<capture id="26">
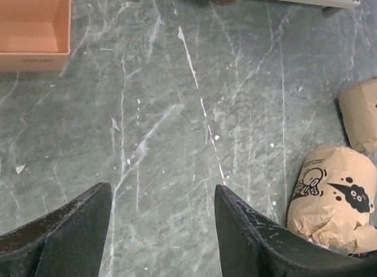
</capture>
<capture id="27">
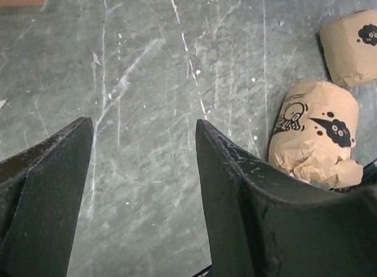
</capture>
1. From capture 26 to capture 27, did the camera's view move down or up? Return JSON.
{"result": "down"}
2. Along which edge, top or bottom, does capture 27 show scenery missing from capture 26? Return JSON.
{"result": "bottom"}
